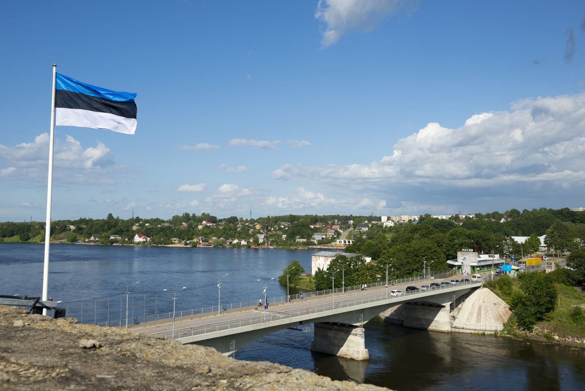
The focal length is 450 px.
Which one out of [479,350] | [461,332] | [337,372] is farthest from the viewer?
[461,332]

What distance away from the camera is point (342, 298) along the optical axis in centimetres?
6225

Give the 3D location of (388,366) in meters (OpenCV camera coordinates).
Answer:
(11.09, 19.83, 51.56)

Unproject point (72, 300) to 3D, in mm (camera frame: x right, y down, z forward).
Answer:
(-36723, 17463, 74438)

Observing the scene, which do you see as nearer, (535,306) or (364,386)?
(364,386)

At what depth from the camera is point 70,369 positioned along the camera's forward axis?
37.4ft

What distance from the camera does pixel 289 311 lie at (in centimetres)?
4991

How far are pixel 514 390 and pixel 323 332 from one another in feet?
72.9

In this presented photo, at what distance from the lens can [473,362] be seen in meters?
53.5

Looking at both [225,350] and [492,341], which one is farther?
[492,341]

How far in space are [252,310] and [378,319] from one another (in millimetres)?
36757

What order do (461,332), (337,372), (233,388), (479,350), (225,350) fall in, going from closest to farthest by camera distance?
(233,388)
(225,350)
(337,372)
(479,350)
(461,332)

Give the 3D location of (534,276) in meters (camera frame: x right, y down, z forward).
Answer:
(40.22, 13.51, 74.12)

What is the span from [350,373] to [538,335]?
34659 millimetres

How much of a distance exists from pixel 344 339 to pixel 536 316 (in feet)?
109

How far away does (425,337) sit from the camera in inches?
2655

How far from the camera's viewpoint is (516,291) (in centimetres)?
7706

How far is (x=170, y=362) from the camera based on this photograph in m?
13.5

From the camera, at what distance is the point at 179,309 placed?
228 feet

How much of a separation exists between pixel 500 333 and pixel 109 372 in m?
69.3

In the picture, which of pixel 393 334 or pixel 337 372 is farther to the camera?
pixel 393 334

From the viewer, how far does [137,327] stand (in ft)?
128

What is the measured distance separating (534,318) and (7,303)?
70.5 meters
